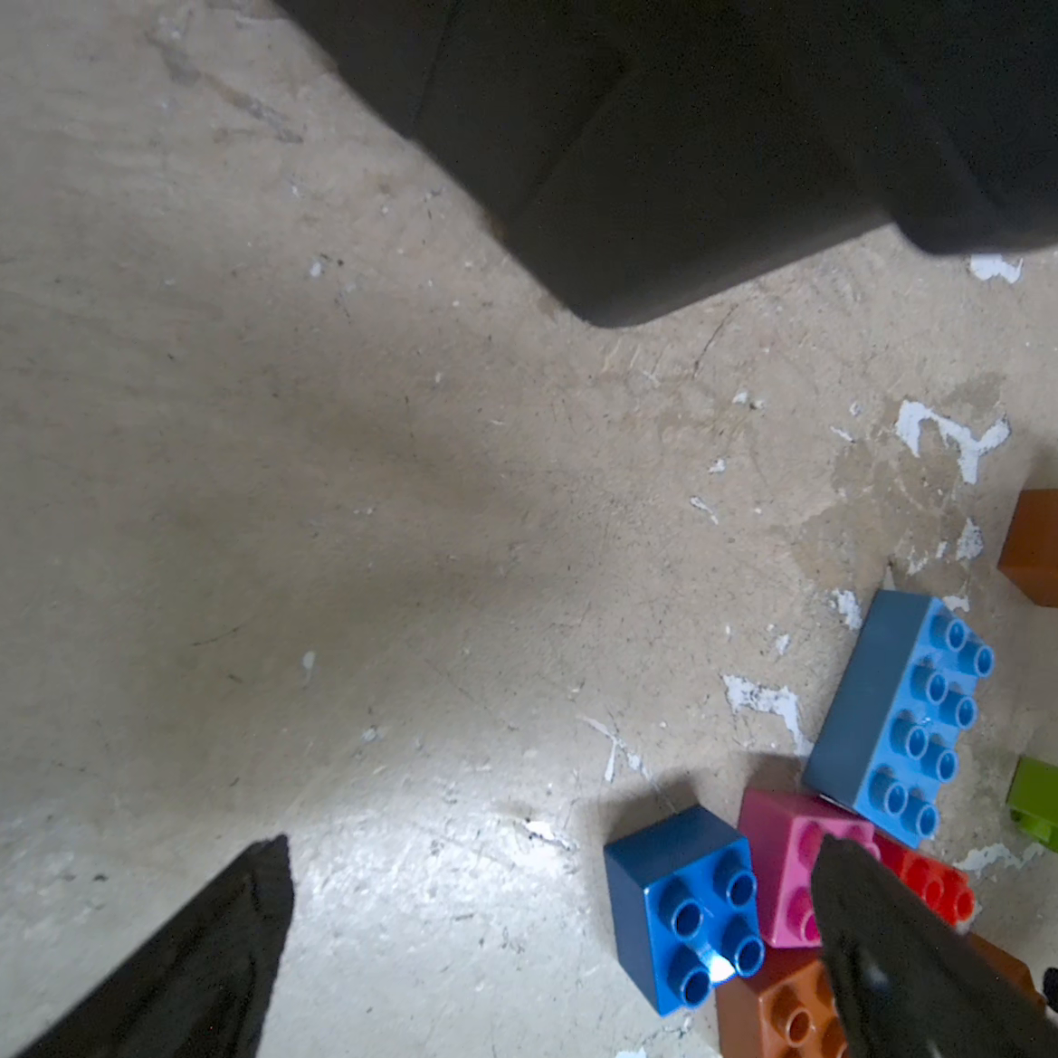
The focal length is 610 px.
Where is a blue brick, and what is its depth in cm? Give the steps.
Pixel: (684, 907)
Opposite edges: (612, 920), (756, 900)
Apparent size = sqrt((756 - 612)^2 + (920 - 900)^2) = 145 px
Physical size: about 3.5 cm
Depth = focal length * physical size / apparent size = 610 * 3.5 / 145 = 14.7 cm
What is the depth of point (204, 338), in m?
0.118
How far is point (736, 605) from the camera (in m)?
0.174
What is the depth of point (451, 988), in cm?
14.1
